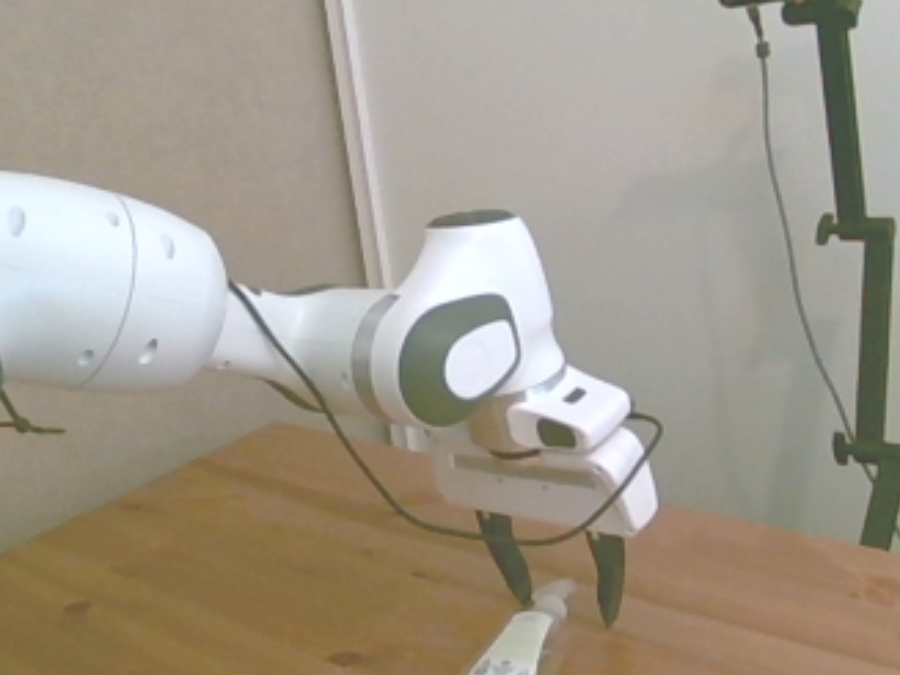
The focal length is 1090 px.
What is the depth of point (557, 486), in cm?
83.2
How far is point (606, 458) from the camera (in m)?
0.78
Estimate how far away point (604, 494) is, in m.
0.80
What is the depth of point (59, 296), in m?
0.53
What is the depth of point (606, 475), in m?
0.79
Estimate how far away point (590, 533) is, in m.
0.84
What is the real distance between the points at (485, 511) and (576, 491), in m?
0.11
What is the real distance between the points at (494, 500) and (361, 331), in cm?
22.2
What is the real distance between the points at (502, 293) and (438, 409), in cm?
9.9
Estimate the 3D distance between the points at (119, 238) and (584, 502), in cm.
42.4
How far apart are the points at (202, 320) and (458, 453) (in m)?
0.36
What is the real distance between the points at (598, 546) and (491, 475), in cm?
10.2
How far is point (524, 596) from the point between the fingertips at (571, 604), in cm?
4.2
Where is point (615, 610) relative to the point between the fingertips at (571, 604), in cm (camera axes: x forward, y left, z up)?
-3.8, -3.0, 0.6
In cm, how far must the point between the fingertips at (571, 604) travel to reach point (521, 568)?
5.0
